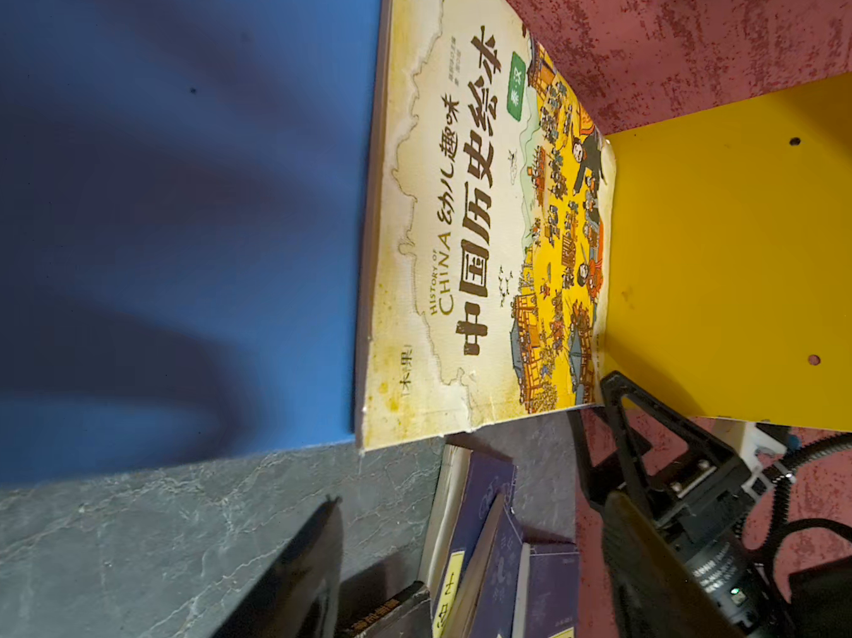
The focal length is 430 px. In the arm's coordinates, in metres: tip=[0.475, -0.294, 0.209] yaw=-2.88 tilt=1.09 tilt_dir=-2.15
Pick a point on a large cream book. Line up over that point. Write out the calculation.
Large cream book: at (480, 323)
Spot straight below the gripper: (321, 485)
Offset right in the picture ≈ 0.072 m
Offset up in the picture ≈ 0.047 m
Picture right, in the arm's axes = (cos(yaw), sin(yaw)) = (cos(-2.88), sin(-2.88)) = (-0.966, -0.259)
Picture up, in the arm's axes = (-sin(yaw), cos(yaw)) = (0.259, -0.966)
Move = offset right × picture right + offset up × picture up = 0.072 × (-0.966, -0.259) + 0.047 × (0.259, -0.966) = (-0.057, -0.064) m
Goal = tip + move = (0.475, -0.294) + (-0.057, -0.064) = (0.418, -0.358) m
Distance to move = √((-0.057)² + (-0.064)²) = 0.086 m
Lined up already (within 0.02 m)? 0.086 ≥ 0.02, so no
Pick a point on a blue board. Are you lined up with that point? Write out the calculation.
Blue board: at (122, 73)
Spot straight below the gripper: (321, 485)
Offset right in the picture ≈ -0.057 m
Offset up in the picture ≈ 0.090 m
Picture right, in the arm's axes = (cos(yaw), sin(yaw)) = (cos(-2.88), sin(-2.88)) = (-0.966, -0.259)
Picture up, in the arm's axes = (-sin(yaw), cos(yaw)) = (0.259, -0.966)
Move = offset right × picture right + offset up × picture up = -0.057 × (-0.966, -0.259) + 0.090 × (0.259, -0.966) = (0.078, -0.072) m
Goal = tip + move = (0.475, -0.294) + (0.078, -0.072) = (0.553, -0.366) m
Distance to move = √(0.078² + (-0.072)²) = 0.106 m
Lined up (within 0.02 m)? 0.106 ≥ 0.02, so no
